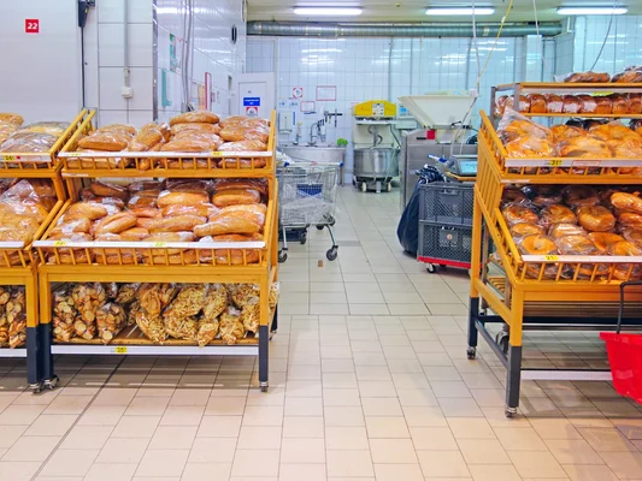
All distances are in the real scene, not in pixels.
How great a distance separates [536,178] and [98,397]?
2544 mm

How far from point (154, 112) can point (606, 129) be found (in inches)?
127

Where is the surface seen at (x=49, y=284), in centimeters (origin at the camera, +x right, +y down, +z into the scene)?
(-144, 23, 334)

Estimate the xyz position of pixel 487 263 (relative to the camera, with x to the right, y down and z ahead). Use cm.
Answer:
(101, 14, 382)

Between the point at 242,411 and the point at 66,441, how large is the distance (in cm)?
83

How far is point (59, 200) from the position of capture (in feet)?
11.6

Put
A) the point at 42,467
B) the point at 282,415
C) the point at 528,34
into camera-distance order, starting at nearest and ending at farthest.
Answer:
the point at 42,467, the point at 282,415, the point at 528,34

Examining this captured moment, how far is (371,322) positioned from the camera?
4.66 meters

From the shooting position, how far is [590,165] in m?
3.14

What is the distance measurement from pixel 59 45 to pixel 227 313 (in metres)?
2.71

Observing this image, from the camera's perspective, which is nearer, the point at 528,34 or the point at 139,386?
the point at 139,386

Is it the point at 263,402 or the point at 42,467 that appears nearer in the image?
the point at 42,467

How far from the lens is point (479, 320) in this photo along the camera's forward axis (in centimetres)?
390

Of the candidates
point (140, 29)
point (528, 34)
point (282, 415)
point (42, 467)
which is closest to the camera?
point (42, 467)

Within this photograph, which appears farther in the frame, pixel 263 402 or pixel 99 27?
pixel 99 27

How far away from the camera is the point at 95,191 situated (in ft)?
11.9

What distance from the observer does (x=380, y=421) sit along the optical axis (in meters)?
3.09

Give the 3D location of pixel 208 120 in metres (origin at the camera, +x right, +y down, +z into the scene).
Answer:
(-0.68, -0.73, 3.81)

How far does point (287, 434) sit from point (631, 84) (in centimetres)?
263

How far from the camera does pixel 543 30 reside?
12207 mm

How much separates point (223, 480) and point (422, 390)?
1.34 m

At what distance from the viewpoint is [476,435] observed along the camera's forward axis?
2966mm

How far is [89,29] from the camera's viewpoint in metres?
4.79
